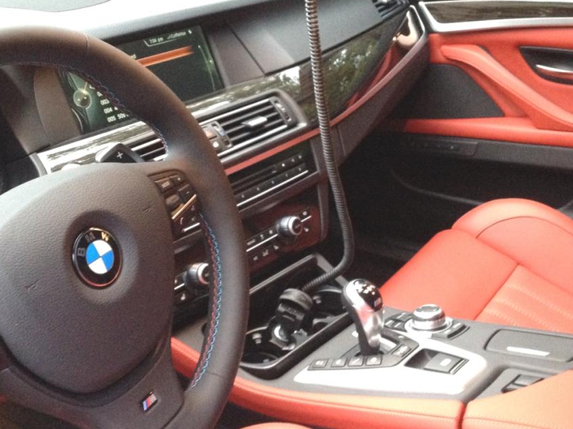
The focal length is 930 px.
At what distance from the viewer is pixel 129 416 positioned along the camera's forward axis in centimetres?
104

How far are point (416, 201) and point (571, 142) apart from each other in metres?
0.52

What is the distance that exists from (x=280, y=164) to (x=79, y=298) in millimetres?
1051

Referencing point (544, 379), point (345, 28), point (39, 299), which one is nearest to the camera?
point (39, 299)

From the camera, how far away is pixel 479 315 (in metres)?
1.85

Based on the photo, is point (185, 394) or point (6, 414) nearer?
point (185, 394)

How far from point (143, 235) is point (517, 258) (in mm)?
1111

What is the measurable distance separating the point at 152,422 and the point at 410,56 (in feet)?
5.73

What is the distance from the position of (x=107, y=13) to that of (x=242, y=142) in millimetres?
372

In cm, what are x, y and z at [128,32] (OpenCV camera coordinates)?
(-31, -36, 181)

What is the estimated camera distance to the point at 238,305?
46.6 inches

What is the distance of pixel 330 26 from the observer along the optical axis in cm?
236

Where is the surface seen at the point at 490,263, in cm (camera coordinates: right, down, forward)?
(43, 10, 194)

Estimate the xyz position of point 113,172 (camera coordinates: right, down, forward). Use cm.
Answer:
(-20, -5, 108)

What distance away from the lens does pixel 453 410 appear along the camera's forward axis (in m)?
1.33

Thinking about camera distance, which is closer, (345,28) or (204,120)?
(204,120)

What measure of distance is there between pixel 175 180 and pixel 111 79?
0.15 metres

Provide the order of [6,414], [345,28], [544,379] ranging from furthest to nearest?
[345,28]
[6,414]
[544,379]

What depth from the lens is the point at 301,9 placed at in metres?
2.28

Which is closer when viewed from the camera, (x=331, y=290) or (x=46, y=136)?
(x=46, y=136)

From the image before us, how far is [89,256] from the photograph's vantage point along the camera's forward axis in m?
1.01

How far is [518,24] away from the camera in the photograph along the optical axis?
255cm

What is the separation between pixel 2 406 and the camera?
1.37m
